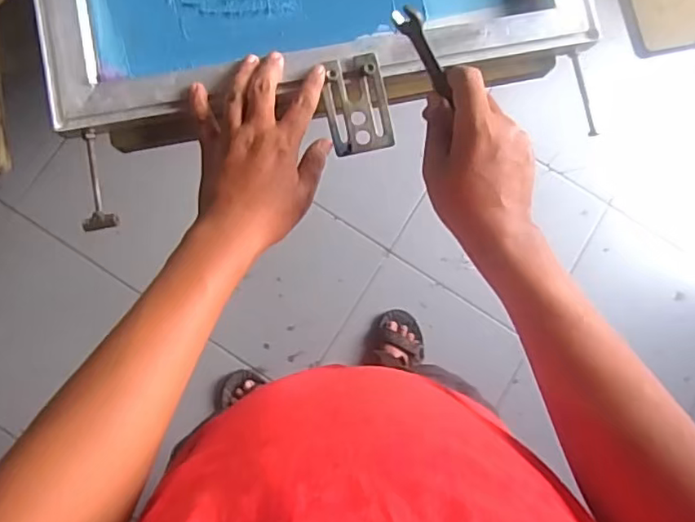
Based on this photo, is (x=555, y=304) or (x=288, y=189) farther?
(x=288, y=189)

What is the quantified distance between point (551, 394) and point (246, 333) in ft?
3.471

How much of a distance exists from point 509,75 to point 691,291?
4.011 feet

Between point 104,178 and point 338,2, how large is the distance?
1099mm

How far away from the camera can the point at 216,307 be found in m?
0.411

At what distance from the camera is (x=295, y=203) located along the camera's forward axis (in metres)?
0.453

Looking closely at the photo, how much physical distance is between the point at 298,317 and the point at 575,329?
3.492 feet

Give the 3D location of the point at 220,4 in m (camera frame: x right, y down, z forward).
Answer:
(-0.110, -0.223, 0.498)

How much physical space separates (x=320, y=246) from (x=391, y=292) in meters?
0.200

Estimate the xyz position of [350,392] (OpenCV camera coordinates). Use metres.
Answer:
(0.001, 0.079, 0.371)

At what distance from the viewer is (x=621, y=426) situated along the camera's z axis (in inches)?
14.29

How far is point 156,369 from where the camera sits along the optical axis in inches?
14.62

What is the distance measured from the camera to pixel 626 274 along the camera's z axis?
1474 mm

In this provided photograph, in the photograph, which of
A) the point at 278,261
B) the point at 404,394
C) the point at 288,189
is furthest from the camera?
the point at 278,261

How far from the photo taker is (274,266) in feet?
4.570

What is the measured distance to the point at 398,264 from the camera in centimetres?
139.8

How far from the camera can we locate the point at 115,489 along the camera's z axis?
1.111 feet

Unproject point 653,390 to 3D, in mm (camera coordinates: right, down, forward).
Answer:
(184, 77, 369)

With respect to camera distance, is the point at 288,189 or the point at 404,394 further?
the point at 288,189

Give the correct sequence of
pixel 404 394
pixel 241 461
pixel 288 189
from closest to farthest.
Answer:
pixel 241 461
pixel 404 394
pixel 288 189

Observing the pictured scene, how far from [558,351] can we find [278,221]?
21.4 cm

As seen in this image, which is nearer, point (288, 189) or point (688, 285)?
point (288, 189)

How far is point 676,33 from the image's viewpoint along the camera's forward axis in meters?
0.532
